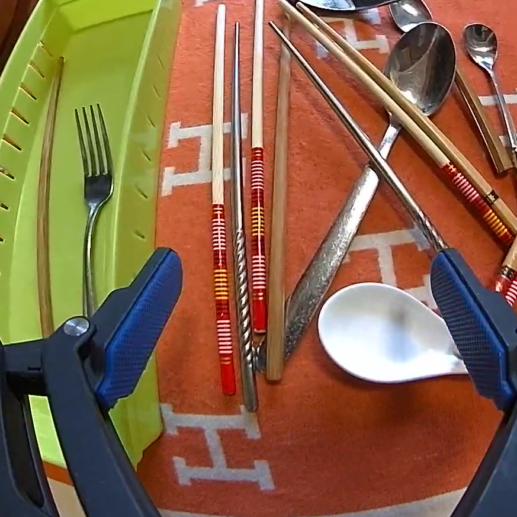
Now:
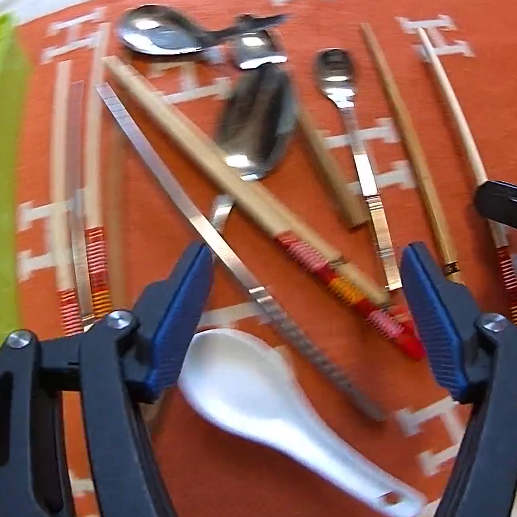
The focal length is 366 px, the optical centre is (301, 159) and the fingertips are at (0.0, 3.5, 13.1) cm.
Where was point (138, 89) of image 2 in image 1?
[314, 32]
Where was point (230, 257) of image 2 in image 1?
[397, 183]
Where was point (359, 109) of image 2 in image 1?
[502, 77]
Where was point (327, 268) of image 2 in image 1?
[483, 200]
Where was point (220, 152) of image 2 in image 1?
[395, 92]
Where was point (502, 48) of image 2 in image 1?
out of view
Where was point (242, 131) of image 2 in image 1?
[406, 80]
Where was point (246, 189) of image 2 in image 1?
[419, 126]
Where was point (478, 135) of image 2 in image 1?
out of view
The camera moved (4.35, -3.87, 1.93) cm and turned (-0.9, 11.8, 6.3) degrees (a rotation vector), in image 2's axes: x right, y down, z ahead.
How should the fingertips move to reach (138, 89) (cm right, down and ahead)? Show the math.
Match in image 1: (314, 32)
Lens distortion: too large to triangulate
Estimated depth ≈ 19.2 cm
Right of the camera ≈ -9.3 cm
Down from the camera ≈ -4.0 cm
Offset = (right, down, depth) - fingertips = (-9.3, -4.0, 19.2) - (0.0, 3.5, 13.1) = (-9.3, -7.5, 6.1) cm
Between the fingers? no
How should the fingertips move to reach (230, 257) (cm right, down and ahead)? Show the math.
Match in image 1: (397, 183)
Lens distortion: small
Without the rotation = (397, 183) rotated by (0.9, -11.8, -6.3) degrees = (321, 170)
Disparity in x = 321 - 230 = 91 px
Pixels from centre = 321 - 301 = 20 px
Depth = (focal length * move right - pixels from centre * move ahead) / disparity = (366 * 4.35 - 20 * 1.93) / 91 = (1592.1 - 38.6) / 91 = 1553.5 / 91 = 17.1 cm
Right of the camera ≈ -3.4 cm
Down from the camera ≈ 4.7 cm
Offset = (right, down, depth) - fingertips = (-3.4, 4.7, 17.1) - (0.0, 3.5, 13.1) = (-3.4, 1.2, 4.0) cm
Between the fingers? no
